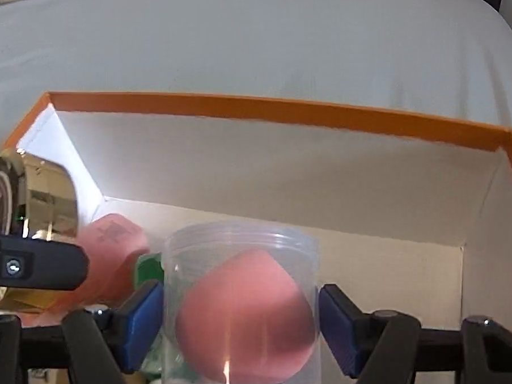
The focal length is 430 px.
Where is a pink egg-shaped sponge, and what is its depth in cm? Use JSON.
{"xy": [244, 329], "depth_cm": 11.4}
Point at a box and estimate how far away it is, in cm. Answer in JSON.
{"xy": [418, 209], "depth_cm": 25.4}
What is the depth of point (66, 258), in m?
0.146
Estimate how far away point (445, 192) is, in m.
0.234
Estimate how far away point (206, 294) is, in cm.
11.9
